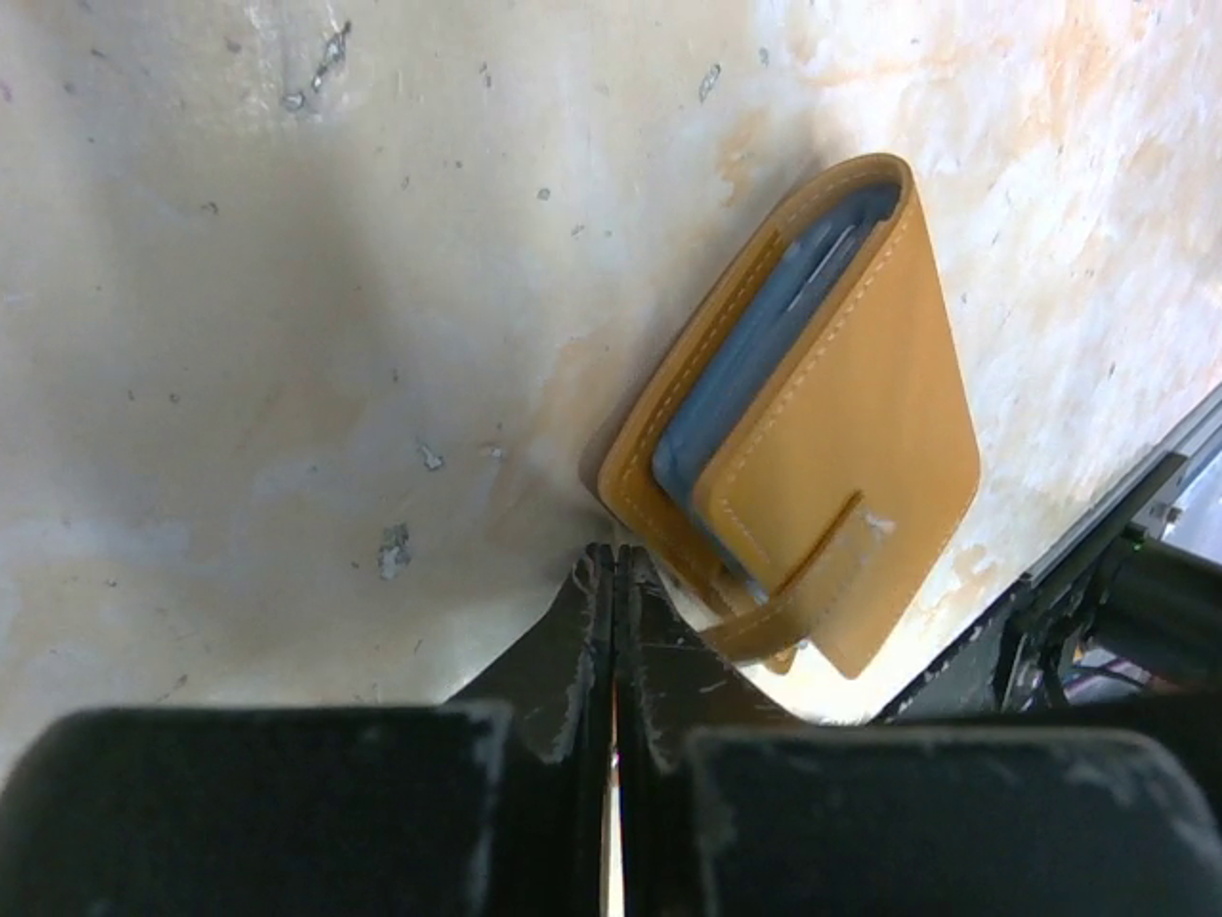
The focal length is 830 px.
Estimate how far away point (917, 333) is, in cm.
15.7
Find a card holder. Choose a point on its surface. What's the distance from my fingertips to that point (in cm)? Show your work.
Where the fingertips would meet: pixel (615, 566), depth ≈ 14.9 cm
Card holder: pixel (835, 488), depth ≈ 15.4 cm
Ahead = object depth - fingertip depth = 15.4 - 14.9 = 0.5 cm
Right of the fingertips ≈ 4.1 cm
Down from the fingertips ≈ -1.4 cm
Straight-line distance = sqrt(ahead^2 + right^2 + down^2) = sqrt(0.5^2 + 4.1^2 + (-1.4)^2) = 4.4 cm
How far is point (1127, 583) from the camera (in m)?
0.398
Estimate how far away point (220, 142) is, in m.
0.085
